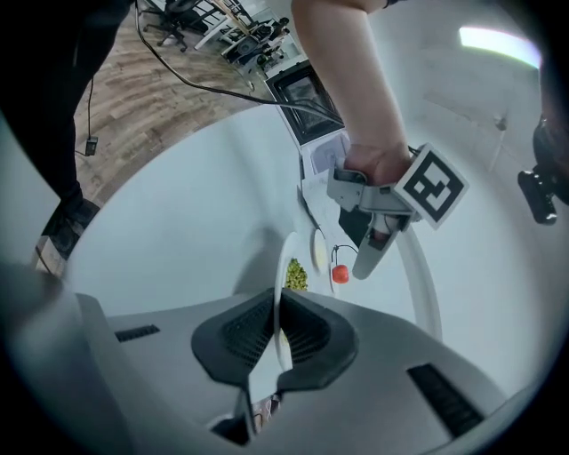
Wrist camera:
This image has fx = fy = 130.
Of point (352, 283) and point (388, 170), the camera is farther from point (352, 283).
Point (245, 256) is at a depth of 5.4in.
Point (332, 257) sits 27.9in from the camera.
Seen from the camera, point (204, 276) lies at a depth of 3.6in.
